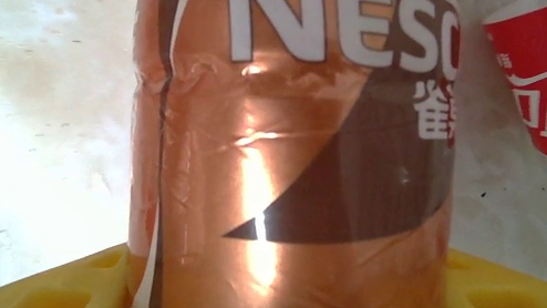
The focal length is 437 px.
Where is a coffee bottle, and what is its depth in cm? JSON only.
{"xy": [290, 106], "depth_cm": 6.0}
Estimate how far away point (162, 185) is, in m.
0.064
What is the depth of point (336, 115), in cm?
6.0
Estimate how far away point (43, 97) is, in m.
0.149
